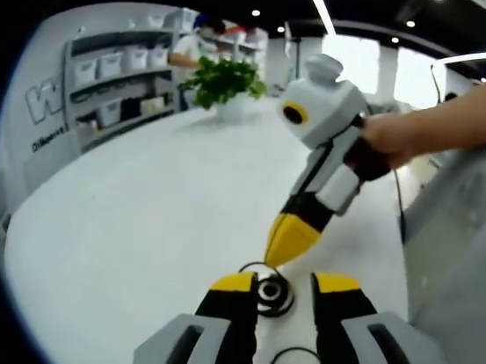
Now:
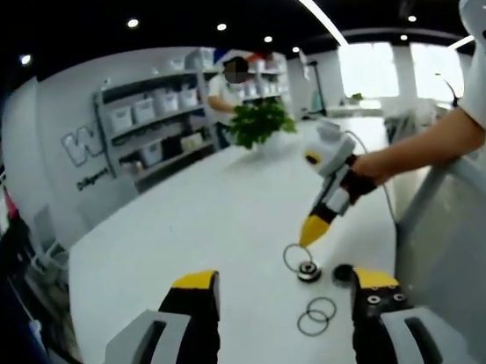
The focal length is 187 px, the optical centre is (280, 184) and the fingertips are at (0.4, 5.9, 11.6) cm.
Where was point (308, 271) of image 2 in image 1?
[272, 297]
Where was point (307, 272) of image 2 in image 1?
[269, 299]
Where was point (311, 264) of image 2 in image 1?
[277, 284]
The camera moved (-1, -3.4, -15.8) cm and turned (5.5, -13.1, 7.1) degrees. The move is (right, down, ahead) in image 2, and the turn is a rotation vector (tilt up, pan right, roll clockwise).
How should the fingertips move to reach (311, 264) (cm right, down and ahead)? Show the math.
Match in image 1: (277, 284)
Lens distortion: large, but it has little effect on this depth
With the camera's turn undone = (277, 284) rotated by (-5.5, 13.1, -7.1) degrees = (336, 309)
Parallax in y = 309 - 264 = 45 px
Pixels from centre = 309 - 184 = 125 px
Depth = (focal length · move down - pixels from centre · move ahead) / parallax = (187 · (-3.4) - 125 · (-15.8)) / 45 = (-635.8 - (-1975)) / 45 = 1339.2 / 45 = 29.8 cm
Right of the camera ≈ 5.4 cm
Down from the camera ≈ 13.6 cm
Offset = (right, down, depth) - fingertips = (5.4, 13.6, 29.8) - (0.4, 5.9, 11.6) = (5.0, 7.7, 18.2) cm
Would the fingertips close on that exact spot? no
